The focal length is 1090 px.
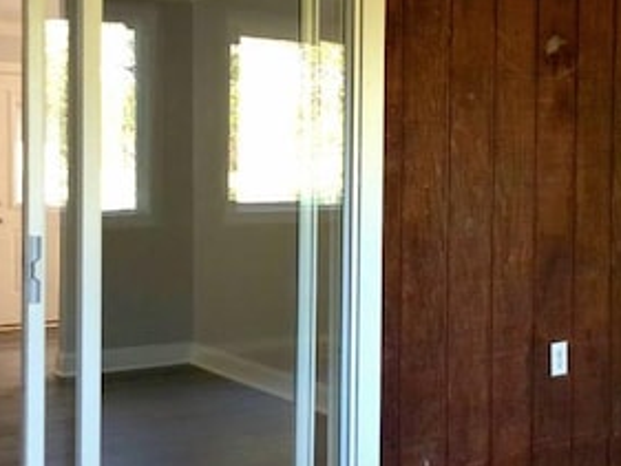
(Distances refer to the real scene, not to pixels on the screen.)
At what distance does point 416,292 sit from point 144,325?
916 millimetres

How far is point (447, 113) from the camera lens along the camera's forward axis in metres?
3.60

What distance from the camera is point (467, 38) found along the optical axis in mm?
3626

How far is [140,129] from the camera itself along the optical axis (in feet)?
10.3

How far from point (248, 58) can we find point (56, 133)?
2.08 feet

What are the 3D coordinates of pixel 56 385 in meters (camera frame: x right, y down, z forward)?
(-0.69, 0.42, 3.07)

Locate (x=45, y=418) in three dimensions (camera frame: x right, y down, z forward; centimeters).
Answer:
(-71, 50, 303)

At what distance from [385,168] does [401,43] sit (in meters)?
0.41

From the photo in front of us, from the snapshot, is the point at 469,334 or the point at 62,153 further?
the point at 469,334

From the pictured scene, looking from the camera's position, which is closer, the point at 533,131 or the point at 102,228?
the point at 102,228

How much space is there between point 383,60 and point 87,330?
48.3 inches

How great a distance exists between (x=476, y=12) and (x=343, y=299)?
42.1 inches

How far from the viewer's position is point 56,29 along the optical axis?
9.96 feet

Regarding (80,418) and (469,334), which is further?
(469,334)

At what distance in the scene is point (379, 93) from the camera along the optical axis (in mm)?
3438

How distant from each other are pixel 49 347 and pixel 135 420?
0.35 m

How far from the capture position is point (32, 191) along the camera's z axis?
2975mm

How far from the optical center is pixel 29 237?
2.98 meters

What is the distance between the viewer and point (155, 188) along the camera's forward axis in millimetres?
3163

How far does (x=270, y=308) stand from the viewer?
346 centimetres

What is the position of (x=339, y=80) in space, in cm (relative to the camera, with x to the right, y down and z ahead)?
(9, -48, 343)
